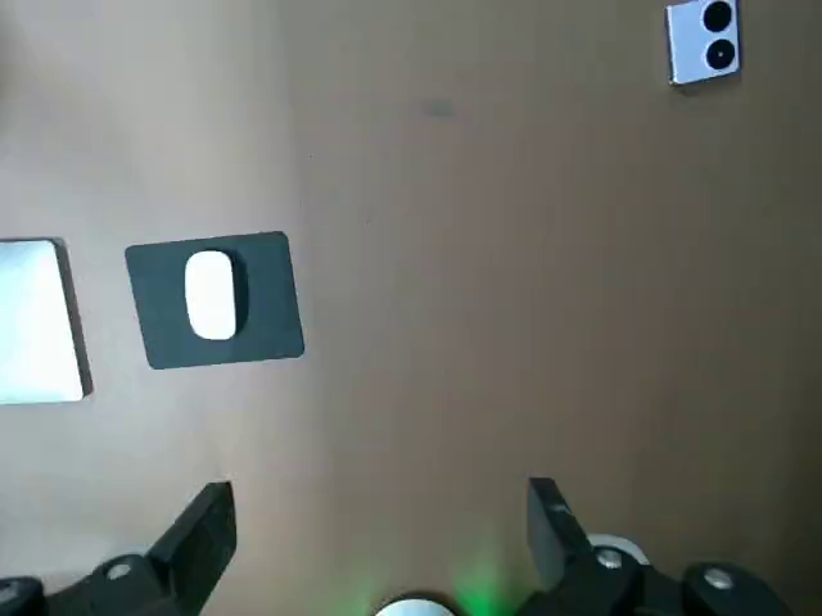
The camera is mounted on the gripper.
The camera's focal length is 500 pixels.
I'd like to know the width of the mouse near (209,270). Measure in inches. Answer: Approximately 2.4 in.
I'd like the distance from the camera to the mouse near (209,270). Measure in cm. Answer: Approximately 61.1 cm.
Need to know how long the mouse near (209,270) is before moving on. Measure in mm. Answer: Approximately 112 mm.
